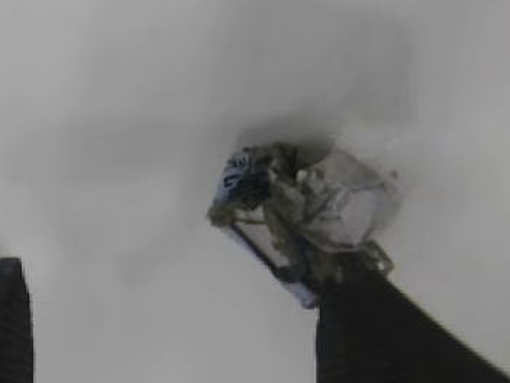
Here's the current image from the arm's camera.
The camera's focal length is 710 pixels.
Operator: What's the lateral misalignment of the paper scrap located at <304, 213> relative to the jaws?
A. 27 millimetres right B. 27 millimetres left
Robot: A
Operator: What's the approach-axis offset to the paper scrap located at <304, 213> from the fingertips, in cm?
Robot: 2.2 centimetres
